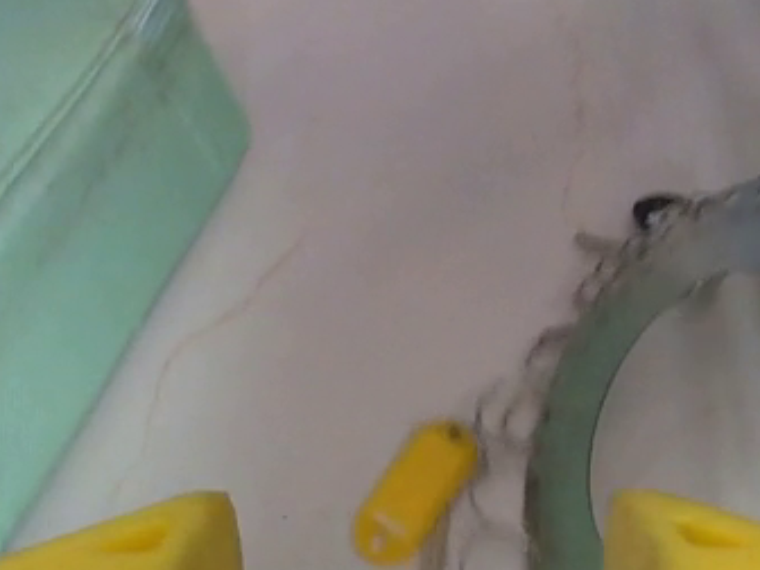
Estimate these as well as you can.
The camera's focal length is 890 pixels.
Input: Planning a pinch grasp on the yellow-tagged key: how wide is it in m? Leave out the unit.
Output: 0.022
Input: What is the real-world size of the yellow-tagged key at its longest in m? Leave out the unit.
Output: 0.049
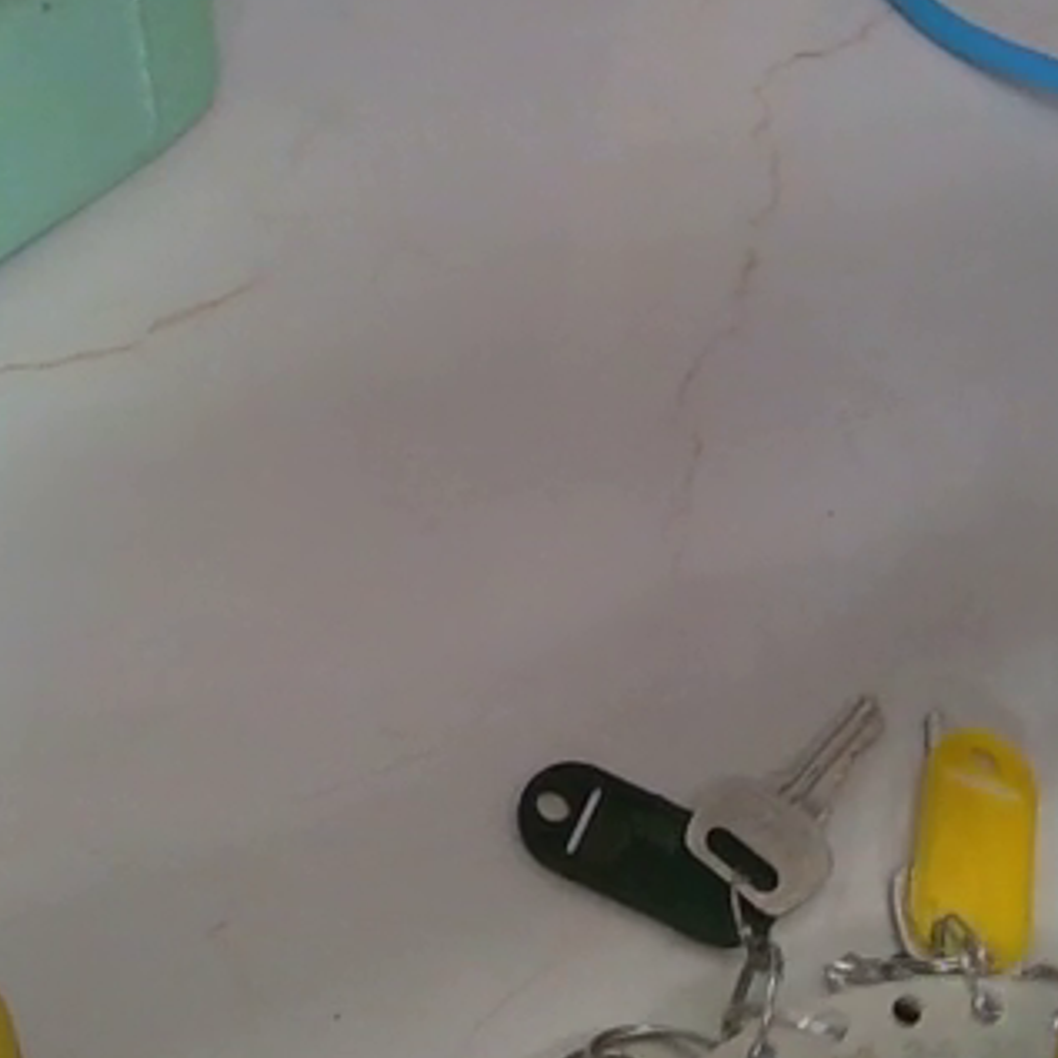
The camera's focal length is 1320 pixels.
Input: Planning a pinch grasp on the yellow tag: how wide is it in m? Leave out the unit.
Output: 0.023
